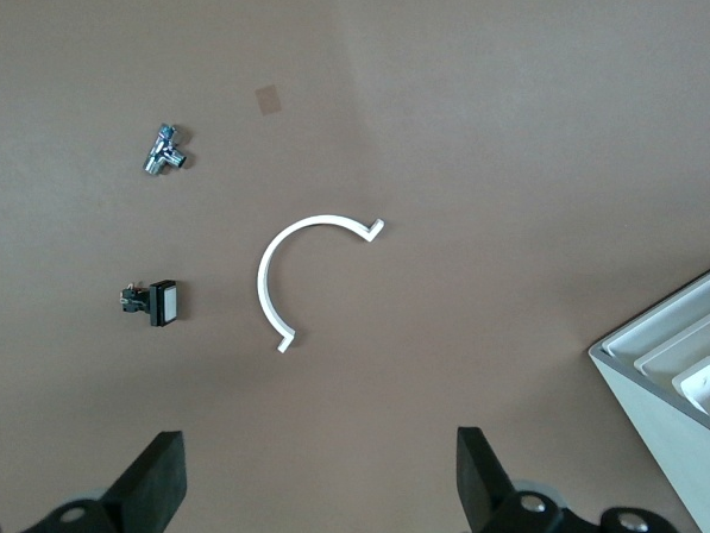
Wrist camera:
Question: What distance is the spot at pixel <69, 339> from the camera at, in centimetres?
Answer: 56.5

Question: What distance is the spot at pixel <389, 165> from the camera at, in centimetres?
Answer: 54.2

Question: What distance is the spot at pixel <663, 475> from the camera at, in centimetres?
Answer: 62.4

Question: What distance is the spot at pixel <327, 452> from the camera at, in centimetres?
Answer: 60.3

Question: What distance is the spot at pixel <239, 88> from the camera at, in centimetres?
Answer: 52.1

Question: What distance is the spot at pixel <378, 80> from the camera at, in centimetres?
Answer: 52.5

